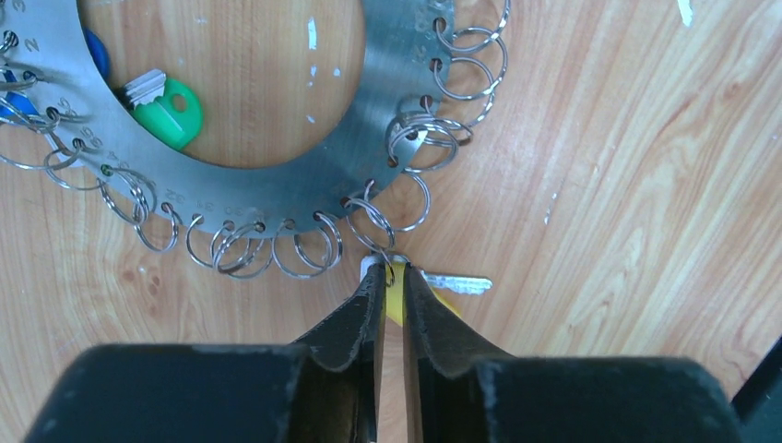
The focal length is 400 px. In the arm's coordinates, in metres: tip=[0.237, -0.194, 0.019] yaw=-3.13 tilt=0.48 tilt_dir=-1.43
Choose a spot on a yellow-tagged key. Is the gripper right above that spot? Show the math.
Yellow-tagged key: at (456, 282)
Spot straight below the gripper: (396, 258)
Offset right in the picture ≈ 0.025 m
Offset up in the picture ≈ -0.010 m
Picture right, in the arm's axes = (cos(yaw), sin(yaw)) = (cos(-3.13), sin(-3.13)) = (-1.000, -0.012)
Picture up, in the arm's axes = (-sin(yaw), cos(yaw)) = (0.012, -1.000)
Move = offset right × picture right + offset up × picture up = 0.025 × (-1.000, -0.012) + (-0.010) × (0.012, -1.000) = (-0.025, 0.010) m
New position = tip + move = (0.237, -0.194) + (-0.025, 0.010) = (0.212, -0.184) m
Length of the move = √((-0.025)² + 0.010²) = 0.027 m
Lined up (within 0.02 m)? 0.027 ≥ 0.02, so no
